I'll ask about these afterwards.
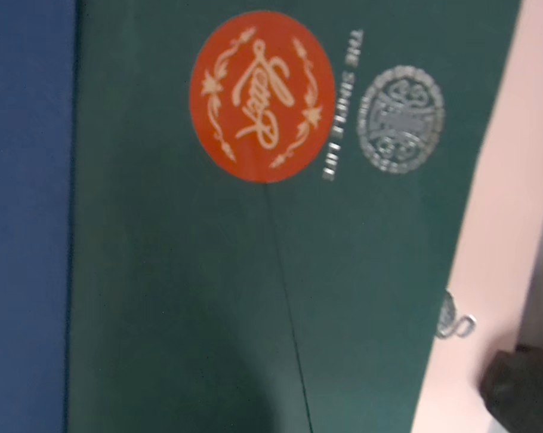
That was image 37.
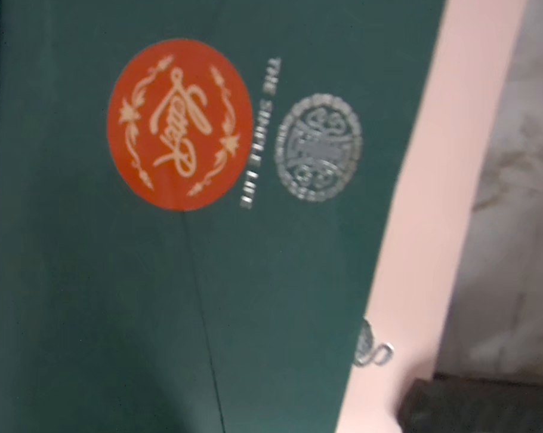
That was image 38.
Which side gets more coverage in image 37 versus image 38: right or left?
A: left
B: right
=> A
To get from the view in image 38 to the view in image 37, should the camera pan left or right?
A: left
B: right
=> A
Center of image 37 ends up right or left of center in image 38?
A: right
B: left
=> B
